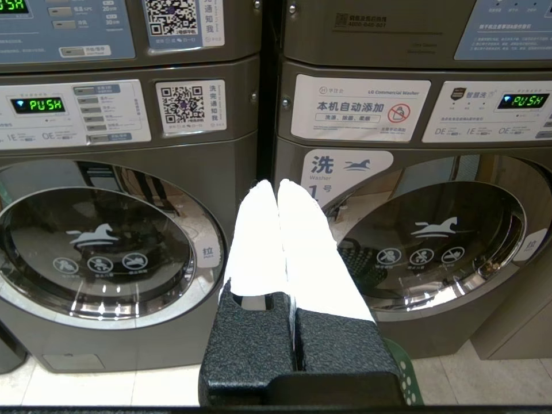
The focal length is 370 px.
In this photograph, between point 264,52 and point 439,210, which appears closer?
point 264,52

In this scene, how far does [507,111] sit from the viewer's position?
24.01 inches

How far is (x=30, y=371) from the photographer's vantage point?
1118 mm

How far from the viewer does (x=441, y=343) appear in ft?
4.033

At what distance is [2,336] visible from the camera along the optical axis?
996 mm

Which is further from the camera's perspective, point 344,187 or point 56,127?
point 344,187

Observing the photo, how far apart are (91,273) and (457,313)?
97.7 cm

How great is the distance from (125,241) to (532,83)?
76.3cm

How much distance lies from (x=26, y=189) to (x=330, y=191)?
54.3 cm

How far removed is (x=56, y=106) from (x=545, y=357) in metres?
1.662

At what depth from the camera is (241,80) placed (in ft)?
1.821

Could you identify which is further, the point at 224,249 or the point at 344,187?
the point at 224,249

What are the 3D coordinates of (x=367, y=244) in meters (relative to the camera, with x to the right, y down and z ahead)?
(0.194, 0.080, 0.828)

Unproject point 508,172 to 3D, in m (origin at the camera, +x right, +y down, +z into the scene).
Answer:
(0.435, -0.065, 0.736)

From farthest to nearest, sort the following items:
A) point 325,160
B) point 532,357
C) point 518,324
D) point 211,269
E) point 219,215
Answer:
1. point 532,357
2. point 518,324
3. point 211,269
4. point 219,215
5. point 325,160

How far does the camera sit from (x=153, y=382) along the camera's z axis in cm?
114.7

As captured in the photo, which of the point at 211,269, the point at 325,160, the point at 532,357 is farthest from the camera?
the point at 532,357

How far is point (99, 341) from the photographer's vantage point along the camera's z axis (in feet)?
3.225

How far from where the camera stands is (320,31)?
19.47 inches

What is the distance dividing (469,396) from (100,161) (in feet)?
4.378

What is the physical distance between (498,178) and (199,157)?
1.865 ft

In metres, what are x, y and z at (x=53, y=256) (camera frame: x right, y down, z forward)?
(-0.474, 0.105, 0.746)

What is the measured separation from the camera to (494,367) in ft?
4.378
